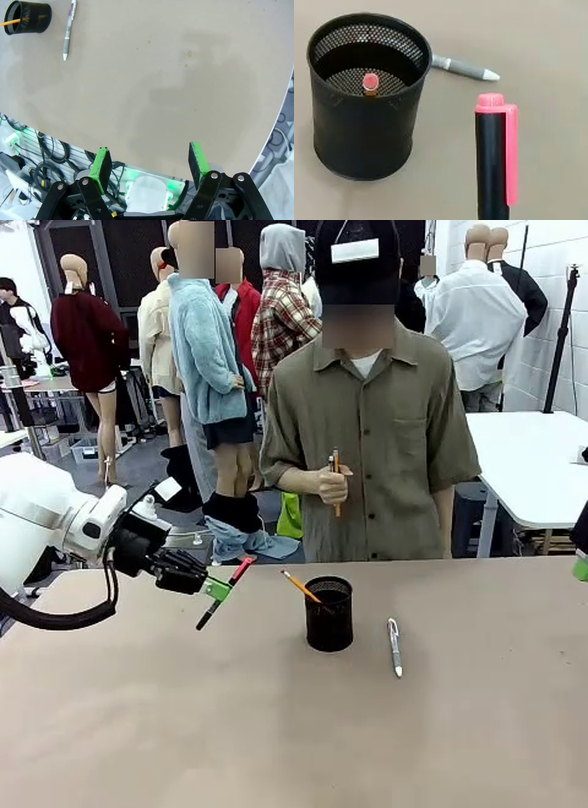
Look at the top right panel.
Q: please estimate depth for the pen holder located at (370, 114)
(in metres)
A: Somewhere near 0.268 m.
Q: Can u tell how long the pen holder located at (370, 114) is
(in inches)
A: It's 4.8 in long.
